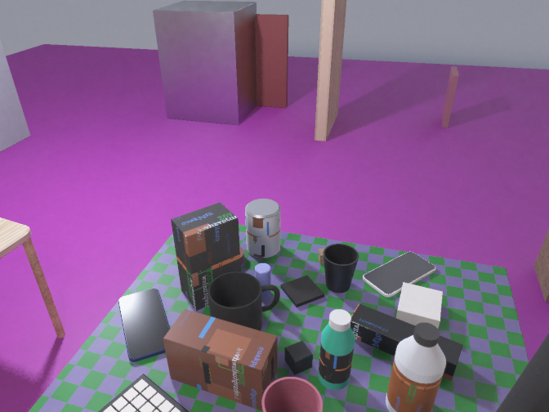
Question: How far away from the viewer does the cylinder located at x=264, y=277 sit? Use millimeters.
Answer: 810 millimetres

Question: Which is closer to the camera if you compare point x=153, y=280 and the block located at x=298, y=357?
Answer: the block located at x=298, y=357

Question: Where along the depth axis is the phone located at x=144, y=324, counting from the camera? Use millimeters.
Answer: 772 millimetres

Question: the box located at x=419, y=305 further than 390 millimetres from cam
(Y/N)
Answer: Y

